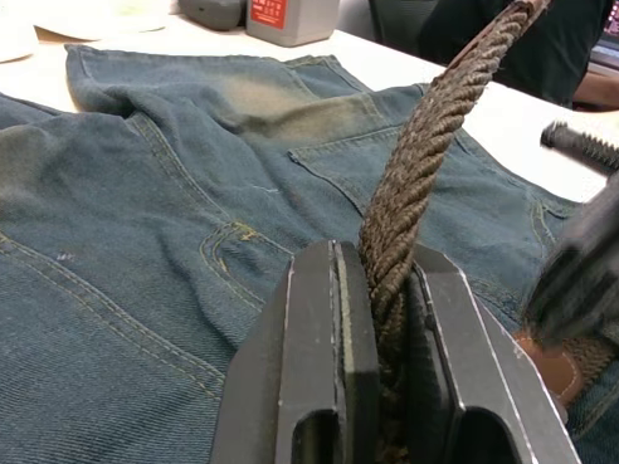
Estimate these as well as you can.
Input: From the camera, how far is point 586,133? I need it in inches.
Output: 7.2 in
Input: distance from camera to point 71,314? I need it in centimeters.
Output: 23.1 cm
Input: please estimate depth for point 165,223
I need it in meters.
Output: 0.293 m
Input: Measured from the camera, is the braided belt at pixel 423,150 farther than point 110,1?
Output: nope
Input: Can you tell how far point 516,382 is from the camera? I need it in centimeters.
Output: 6.0 cm
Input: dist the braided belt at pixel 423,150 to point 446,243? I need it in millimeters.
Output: 246 mm
